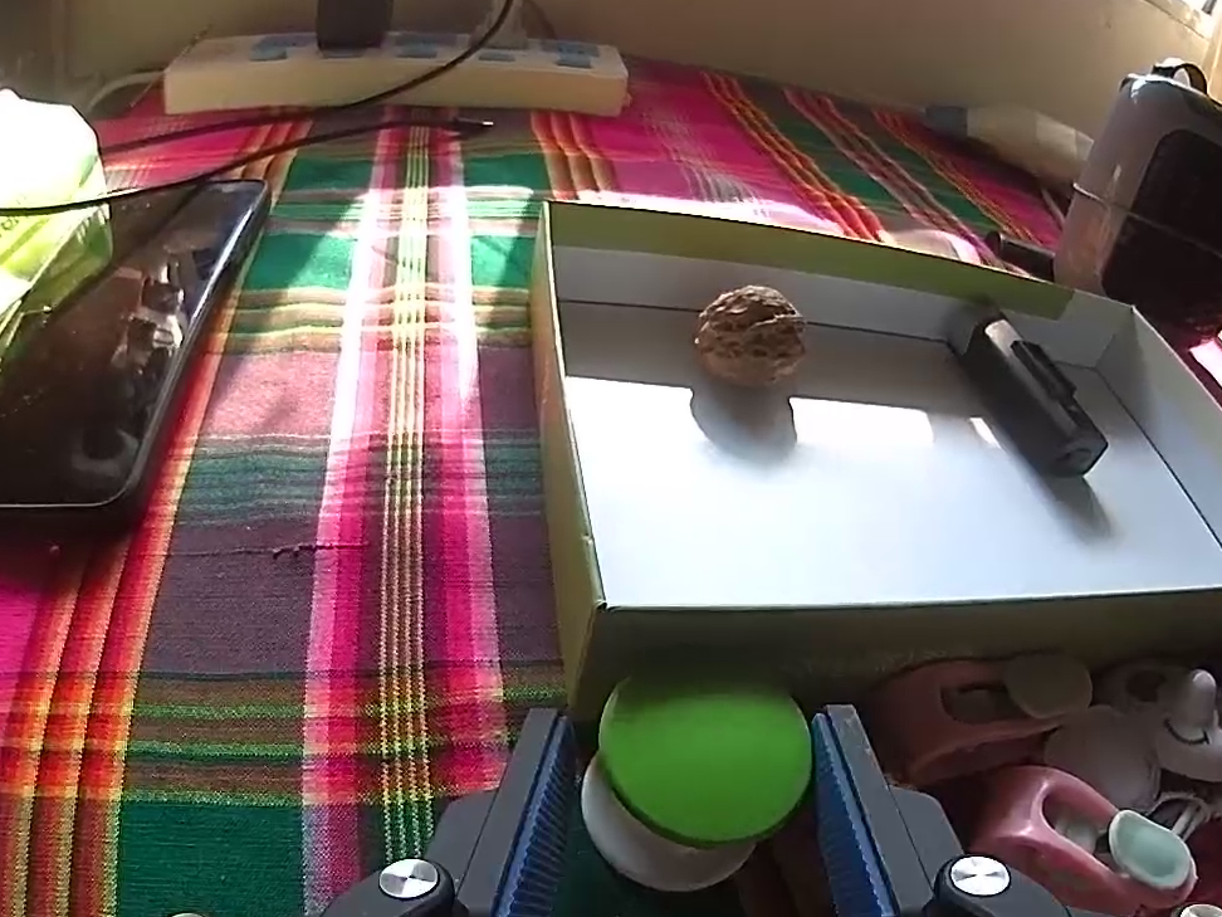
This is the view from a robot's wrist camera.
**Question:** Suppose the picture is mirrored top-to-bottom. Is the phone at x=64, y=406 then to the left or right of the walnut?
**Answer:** left

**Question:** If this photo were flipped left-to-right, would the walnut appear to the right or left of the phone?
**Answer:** left

